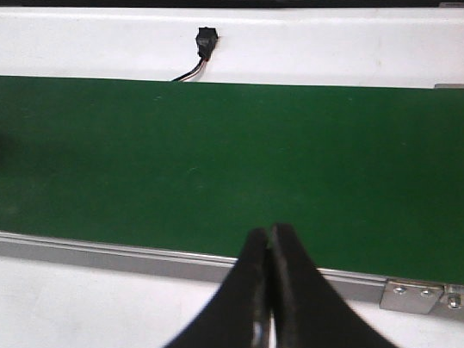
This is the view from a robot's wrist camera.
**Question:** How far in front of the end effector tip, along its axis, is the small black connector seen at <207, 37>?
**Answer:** 0.39 meters.

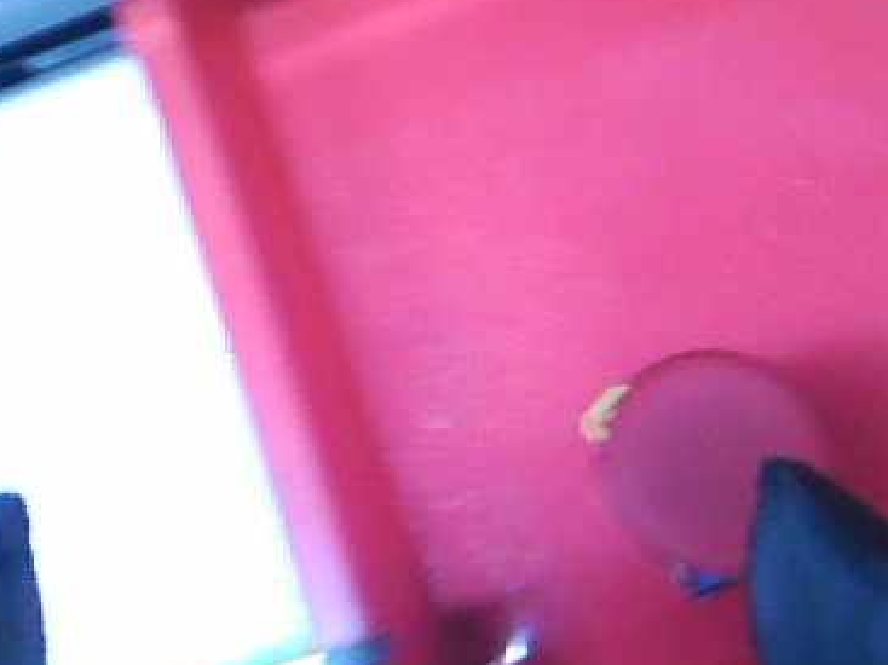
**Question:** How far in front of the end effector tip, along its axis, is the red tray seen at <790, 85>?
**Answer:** 0.19 meters.

